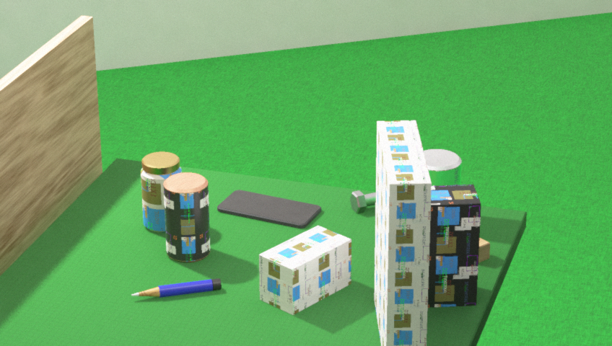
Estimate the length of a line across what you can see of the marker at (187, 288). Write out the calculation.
True span ≈ 12.8 cm
Opposite edges: (132, 295), (221, 284)
Apparent span = √((221 - 132)² + (295 - 284)²) = 90 px
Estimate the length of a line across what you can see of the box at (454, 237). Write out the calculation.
True span ≈ 17.3 cm
Opposite edges: (452, 306), (456, 185)
Apparent span = √((456 - 452)² + (306 - 185)²) = 121 px
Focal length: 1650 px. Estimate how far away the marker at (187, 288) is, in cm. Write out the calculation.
Depth = focal length × true span / apparent span = 1650 × 12.8 / 90 = 234.7 cm
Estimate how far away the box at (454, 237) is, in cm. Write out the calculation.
Depth = focal length × true span / apparent span = 1650 × 17.3 / 121 = 235.9 cm
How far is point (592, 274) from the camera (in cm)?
374.2
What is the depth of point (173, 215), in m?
2.431
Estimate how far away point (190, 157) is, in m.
4.329
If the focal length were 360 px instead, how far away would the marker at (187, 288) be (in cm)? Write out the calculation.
Depth = focal length × true span / apparent span = 360 × 12.8 / 90 = 51.2 cm
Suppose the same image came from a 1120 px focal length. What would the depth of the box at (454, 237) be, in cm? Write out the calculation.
Depth = focal length × true span / apparent span = 1120 × 17.3 / 121 = 160.1 cm
